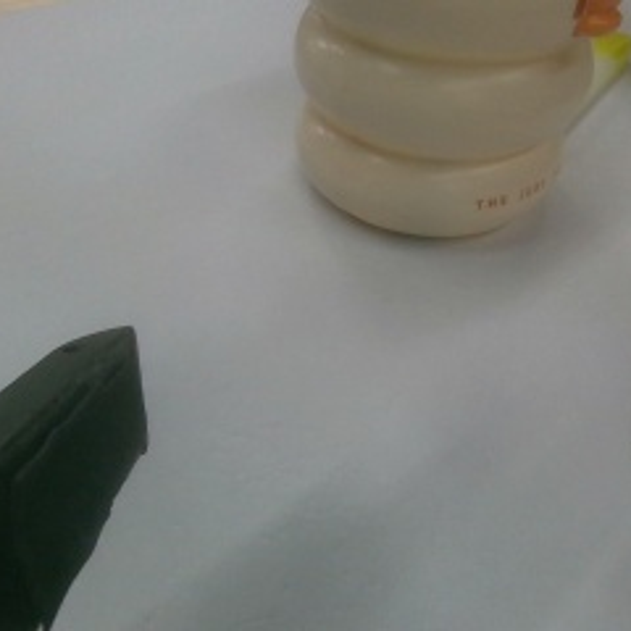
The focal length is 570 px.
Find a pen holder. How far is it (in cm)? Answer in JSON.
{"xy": [445, 85], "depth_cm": 16.4}
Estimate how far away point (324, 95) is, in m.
0.183
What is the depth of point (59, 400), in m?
0.072
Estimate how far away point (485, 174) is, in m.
0.187
